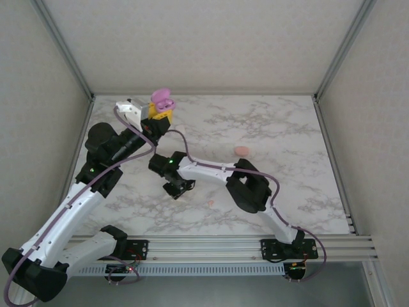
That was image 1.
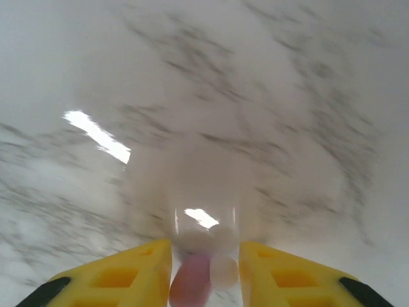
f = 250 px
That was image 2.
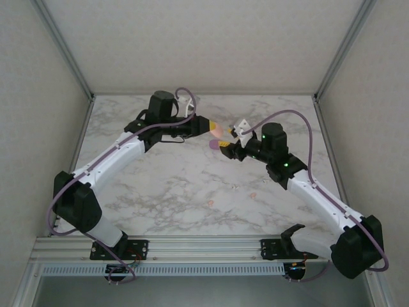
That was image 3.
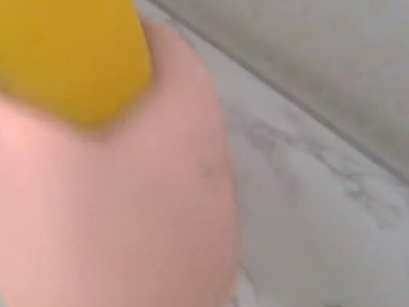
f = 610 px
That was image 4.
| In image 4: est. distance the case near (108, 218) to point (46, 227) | 0.4 in |
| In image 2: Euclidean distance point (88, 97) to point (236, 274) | 3.2 in |
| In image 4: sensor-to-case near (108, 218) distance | 3.4 in |
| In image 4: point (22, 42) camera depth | 3.0 in |
